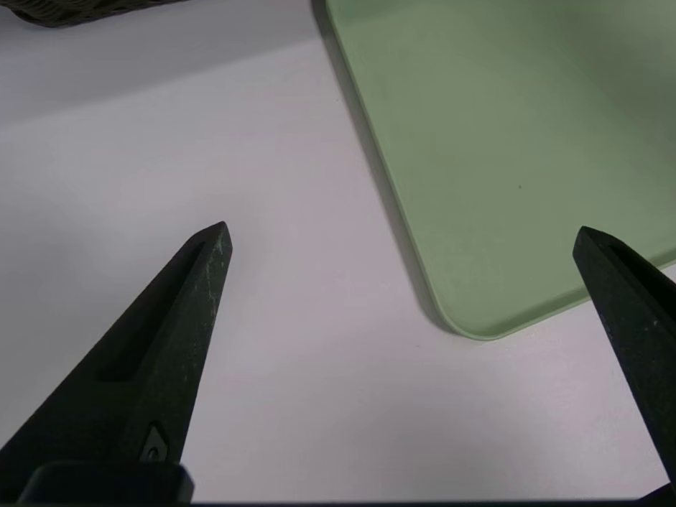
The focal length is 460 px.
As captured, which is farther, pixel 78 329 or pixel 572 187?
pixel 572 187

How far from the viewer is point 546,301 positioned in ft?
0.99

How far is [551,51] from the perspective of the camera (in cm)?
32.2

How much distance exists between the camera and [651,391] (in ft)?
0.29

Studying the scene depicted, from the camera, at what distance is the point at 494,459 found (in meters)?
0.29

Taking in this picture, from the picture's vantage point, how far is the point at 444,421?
0.948 ft

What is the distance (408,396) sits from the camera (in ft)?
0.95

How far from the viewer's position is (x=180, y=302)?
0.304ft

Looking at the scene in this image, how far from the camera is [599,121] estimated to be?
1.051 feet

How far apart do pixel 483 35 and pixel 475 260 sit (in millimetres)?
159

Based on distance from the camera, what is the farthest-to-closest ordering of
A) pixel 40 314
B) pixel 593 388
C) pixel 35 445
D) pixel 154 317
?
pixel 593 388, pixel 40 314, pixel 154 317, pixel 35 445

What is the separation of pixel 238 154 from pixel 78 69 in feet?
0.35

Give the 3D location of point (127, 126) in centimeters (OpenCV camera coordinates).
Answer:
(-12.7, -7.8, 28.9)

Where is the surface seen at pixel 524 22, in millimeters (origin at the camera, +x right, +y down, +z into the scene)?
(133, -165, 322)

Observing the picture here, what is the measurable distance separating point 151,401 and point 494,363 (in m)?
0.26

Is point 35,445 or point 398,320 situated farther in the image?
point 398,320

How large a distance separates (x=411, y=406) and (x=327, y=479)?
0.220ft

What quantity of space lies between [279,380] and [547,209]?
210 mm

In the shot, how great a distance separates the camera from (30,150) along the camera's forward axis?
0.923 ft

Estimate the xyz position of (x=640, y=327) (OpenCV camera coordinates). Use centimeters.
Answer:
(6.2, 1.5, 9.1)

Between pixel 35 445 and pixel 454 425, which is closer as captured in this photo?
pixel 35 445

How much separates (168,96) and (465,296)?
22.6 centimetres

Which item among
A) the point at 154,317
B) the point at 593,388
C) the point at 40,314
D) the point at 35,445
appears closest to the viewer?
the point at 35,445
